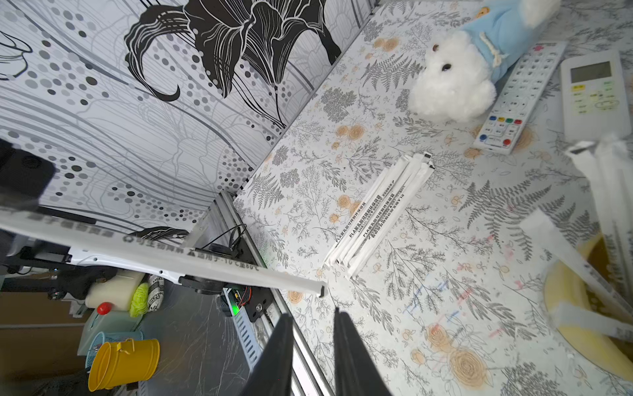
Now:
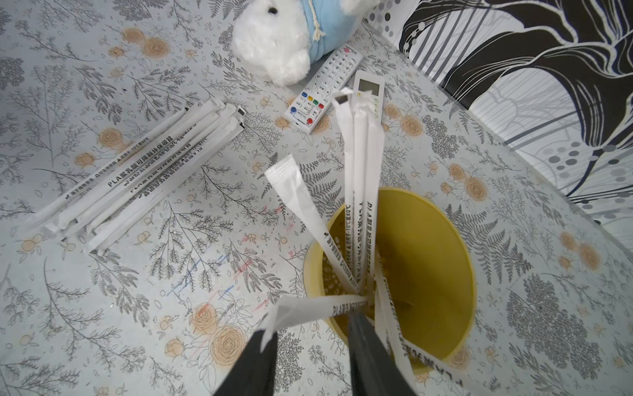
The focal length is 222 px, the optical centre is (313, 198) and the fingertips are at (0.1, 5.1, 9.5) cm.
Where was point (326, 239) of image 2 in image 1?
[588, 271]
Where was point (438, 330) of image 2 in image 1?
out of view
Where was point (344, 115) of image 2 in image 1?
[585, 161]
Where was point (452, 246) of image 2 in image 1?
out of view
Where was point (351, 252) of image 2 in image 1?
[625, 284]
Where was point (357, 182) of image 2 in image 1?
[618, 213]
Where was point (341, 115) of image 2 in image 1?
[580, 161]
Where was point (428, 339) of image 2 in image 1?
out of view
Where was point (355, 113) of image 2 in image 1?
[599, 156]
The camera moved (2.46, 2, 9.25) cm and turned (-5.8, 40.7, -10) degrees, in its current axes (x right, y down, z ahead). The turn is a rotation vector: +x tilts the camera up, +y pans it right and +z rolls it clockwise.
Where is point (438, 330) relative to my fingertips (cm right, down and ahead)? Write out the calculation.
Same point in image 1: out of view, so can't triangulate
Depth ≈ 16.4 cm
Right of the camera ≈ 9.3 cm
Down from the camera ≈ 9.1 cm
Offset = (right, down, depth) - fingertips = (9.3, 9.1, 16.4) - (0.1, 5.1, 9.5) = (9.2, 4.0, 6.9) cm
Between the fingers? no
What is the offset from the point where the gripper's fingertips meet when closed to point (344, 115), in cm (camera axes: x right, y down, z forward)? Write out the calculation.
Same point in image 1: (585, 161)
Lens distortion: small
Without the rotation = (585, 161) rotated by (5.8, -40.7, 10) degrees = (357, 175)
Disparity in y = 175 - 115 = 60 px
Pixels from centre = 175 - 198 = -23 px
Depth = (focal length × move down - pixels from centre × move ahead) / disparity = (222 × 2 - (-23) × 9.25) / 60 = (444 - (-212.75)) / 60 = 656.75 / 60 = 10.9 cm
Right of the camera ≈ 1.5 cm
Down from the camera ≈ -3.8 cm
Offset = (right, down, depth) - fingertips = (1.5, -3.8, 10.9) - (0.1, 5.1, 9.5) = (1.4, -8.9, 1.4) cm
Between the fingers? no
